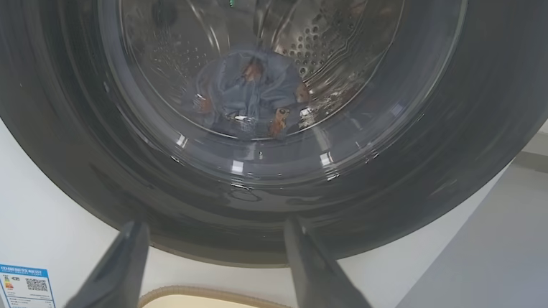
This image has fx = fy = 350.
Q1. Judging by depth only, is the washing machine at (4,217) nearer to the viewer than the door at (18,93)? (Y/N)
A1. N.

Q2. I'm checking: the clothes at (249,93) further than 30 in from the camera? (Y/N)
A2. N.

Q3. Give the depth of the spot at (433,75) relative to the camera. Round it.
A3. Approx. 34 cm.

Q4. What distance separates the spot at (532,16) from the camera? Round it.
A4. Approx. 29 cm.

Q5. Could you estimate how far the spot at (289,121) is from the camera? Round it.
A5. Approx. 44 cm.

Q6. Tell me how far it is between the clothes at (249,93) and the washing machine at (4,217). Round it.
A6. Approx. 31 cm.

